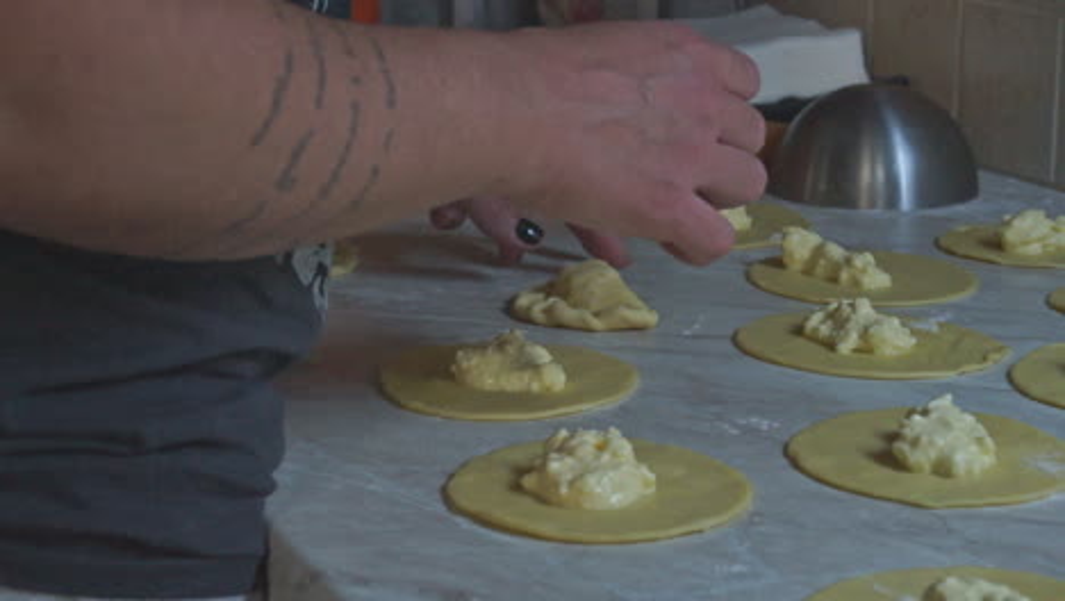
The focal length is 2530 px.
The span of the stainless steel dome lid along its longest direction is 11 cm.
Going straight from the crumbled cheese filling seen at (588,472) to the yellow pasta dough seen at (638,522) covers 3 cm.
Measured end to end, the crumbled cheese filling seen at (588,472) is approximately 5 cm.
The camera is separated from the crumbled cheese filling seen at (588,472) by 92 cm.
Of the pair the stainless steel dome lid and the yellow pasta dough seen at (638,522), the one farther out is the stainless steel dome lid.
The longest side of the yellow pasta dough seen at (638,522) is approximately 11 cm.
